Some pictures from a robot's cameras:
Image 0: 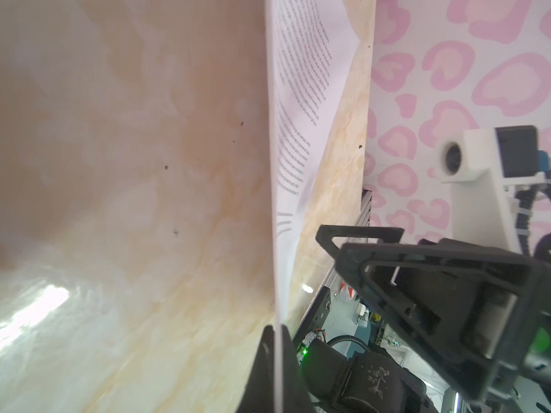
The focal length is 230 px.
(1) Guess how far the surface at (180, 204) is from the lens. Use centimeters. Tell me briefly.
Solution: Somewhere near 12.3 centimetres.
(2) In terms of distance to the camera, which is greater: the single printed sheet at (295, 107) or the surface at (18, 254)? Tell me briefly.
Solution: The single printed sheet at (295, 107) is deeper.
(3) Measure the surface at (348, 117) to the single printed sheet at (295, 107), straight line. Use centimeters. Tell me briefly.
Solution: roughly 12.5 centimetres
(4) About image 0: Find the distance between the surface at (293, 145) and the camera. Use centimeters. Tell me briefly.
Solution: Around 19.6 centimetres.
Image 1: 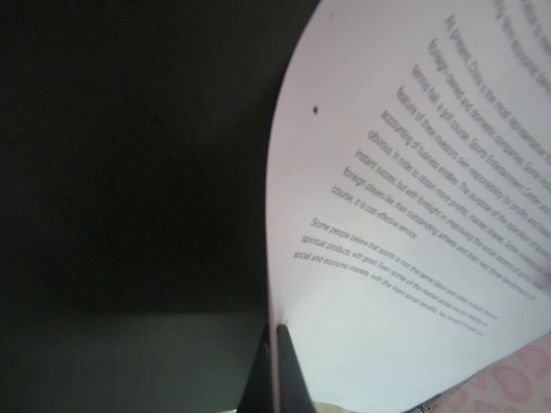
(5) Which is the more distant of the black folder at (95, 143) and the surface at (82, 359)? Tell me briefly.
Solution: The more distant is the surface at (82, 359).
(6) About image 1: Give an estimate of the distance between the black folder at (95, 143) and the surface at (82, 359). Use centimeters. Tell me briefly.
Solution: Roughly 7.2 centimetres in a straight line.
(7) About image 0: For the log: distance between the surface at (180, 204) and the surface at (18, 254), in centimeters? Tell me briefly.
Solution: Straight line: 6.1 centimetres.
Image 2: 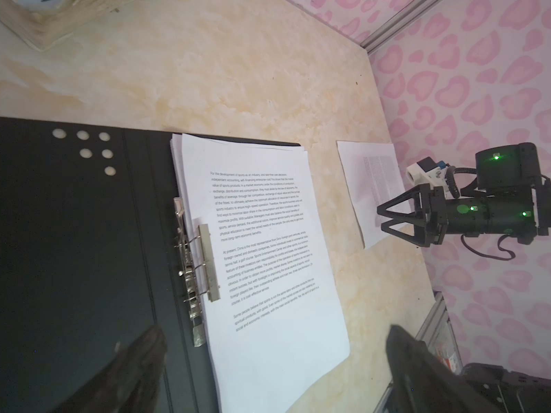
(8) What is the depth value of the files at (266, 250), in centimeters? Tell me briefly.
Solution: Estimated at 29.4 centimetres.
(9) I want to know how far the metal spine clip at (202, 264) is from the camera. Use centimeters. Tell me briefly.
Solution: Maybe 21.8 centimetres.
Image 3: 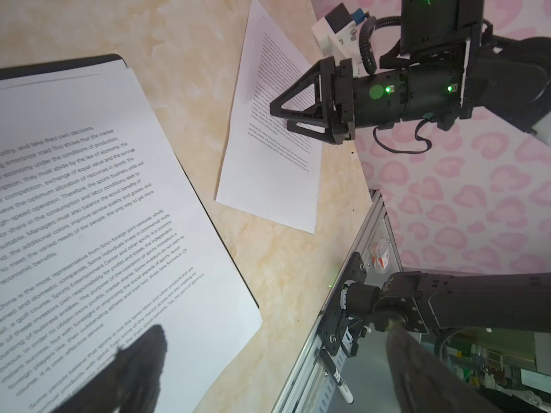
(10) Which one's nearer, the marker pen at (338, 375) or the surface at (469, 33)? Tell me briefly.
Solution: The surface at (469, 33) is nearer.
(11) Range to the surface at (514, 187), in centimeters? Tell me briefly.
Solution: 49.6 centimetres.
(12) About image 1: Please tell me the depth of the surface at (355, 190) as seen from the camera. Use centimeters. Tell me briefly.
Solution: Roughly 8.2 centimetres from the viewpoint.
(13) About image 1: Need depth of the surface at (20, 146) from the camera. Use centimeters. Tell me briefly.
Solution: I'd estimate 4.3 centimetres.
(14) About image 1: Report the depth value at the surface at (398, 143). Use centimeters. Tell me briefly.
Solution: It's 7.9 centimetres away.
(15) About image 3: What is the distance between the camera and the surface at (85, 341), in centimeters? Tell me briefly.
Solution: 18.0 centimetres, roughly.
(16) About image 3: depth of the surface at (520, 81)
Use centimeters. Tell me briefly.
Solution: 19.4 centimetres.
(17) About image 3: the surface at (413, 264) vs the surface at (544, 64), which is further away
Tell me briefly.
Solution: The surface at (413, 264), I'd say.
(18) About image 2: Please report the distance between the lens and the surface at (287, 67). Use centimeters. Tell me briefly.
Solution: 40.8 centimetres from the camera.
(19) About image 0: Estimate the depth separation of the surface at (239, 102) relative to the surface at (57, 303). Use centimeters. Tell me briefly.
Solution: It's 4.8 centimetres deeper.
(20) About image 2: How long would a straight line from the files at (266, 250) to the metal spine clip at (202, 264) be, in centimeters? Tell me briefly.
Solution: Looks like 9.5 centimetres.
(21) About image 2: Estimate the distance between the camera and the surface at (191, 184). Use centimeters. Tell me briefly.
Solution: The surface at (191, 184) sits about 23.7 centimetres away.
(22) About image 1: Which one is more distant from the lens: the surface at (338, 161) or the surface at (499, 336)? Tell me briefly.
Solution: The farther one is the surface at (499, 336).
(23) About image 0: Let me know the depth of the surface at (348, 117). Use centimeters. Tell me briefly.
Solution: About 28.2 centimetres from the camera.
